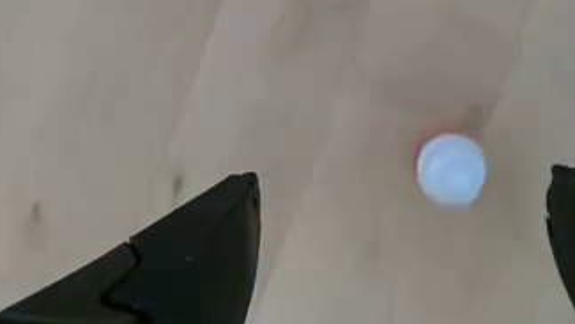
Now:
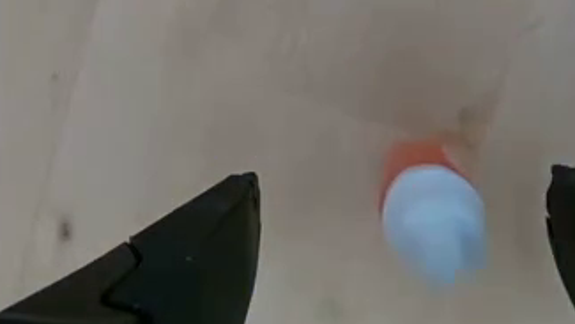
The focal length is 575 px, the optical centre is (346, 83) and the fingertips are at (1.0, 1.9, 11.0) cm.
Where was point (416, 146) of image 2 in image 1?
[439, 131]
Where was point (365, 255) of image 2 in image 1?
[397, 211]
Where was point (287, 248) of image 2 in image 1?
[339, 206]
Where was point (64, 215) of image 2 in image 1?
[177, 174]
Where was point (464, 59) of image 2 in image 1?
[474, 71]
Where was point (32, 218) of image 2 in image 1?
[153, 175]
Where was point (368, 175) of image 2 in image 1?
[402, 153]
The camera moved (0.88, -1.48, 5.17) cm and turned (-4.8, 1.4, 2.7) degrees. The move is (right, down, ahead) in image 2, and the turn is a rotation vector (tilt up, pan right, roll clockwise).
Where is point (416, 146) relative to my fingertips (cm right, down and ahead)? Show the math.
Match in image 1: (439, 131)
Lens distortion: small
Without the rotation = (439, 131) rotated by (4.8, -1.4, -2.7) degrees = (425, 79)
Disparity in y = 79 - 146 = -67 px
Pixels from centre = 79 - 83 = -4 px
Depth = (focal length * move down - pixels from centre * move ahead) / disparity = (575 * (-1.48) - (-4) * 5.17) / (-67) = (-851 - (-20.68)) / (-67) = -830.32 / (-67) = 12.4 cm
Right of the camera = (x - centre x) * depth / focal length = (416 - 346) * 12.4 / 575 = 1.5 cm
Down from the camera = (y - centre y) * depth / focal length = (146 - 83) * 12.4 / 575 = 1.4 cm
Offset = (right, down, depth) - fingertips = (1.5, 1.4, 12.4) - (1.0, 1.9, 11.0) = (0.5, -0.5, 1.4) cm
Between the fingers? no
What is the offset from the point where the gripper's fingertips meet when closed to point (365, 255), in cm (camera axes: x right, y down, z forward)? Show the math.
Match in image 1: (397, 211)
Lens distortion: small
Without the rotation = (397, 211) rotated by (4.8, -1.4, -2.7) degrees = (387, 159)
Disparity in y = 159 - 255 = -96 px
Pixels from centre = 159 - 83 = 76 px
Depth = (focal length * move down - pixels from centre * move ahead) / disparity = (575 * (-1.48) - 76 * 5.17) / (-96) = (-851 - 392.92) / (-96) = -1243.92 / (-96) = 13.0 cm
Right of the camera = (x - centre x) * depth / focal length = (365 - 346) * 13.0 / 575 = 0.4 cm
Down from the camera = (y - centre y) * depth / focal length = (255 - 83) * 13.0 / 575 = 3.9 cm
Offset = (right, down, depth) - fingertips = (0.4, 3.9, 13.0) - (1.0, 1.9, 11.0) = (-0.6, 2.0, 2.0) cm
Between the fingers? no
